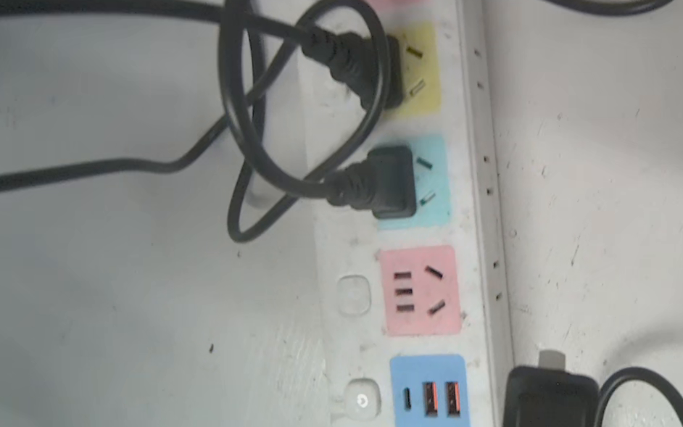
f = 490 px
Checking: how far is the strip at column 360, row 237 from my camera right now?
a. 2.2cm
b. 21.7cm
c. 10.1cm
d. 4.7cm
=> b. 21.7cm
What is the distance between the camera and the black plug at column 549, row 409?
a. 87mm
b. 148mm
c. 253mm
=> a. 87mm
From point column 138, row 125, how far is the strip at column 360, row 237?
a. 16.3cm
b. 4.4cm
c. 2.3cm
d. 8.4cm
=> a. 16.3cm
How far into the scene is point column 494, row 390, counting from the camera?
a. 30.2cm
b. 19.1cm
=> b. 19.1cm
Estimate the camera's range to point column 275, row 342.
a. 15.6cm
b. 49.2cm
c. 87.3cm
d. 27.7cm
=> d. 27.7cm
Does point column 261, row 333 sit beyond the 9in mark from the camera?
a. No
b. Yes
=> b. Yes
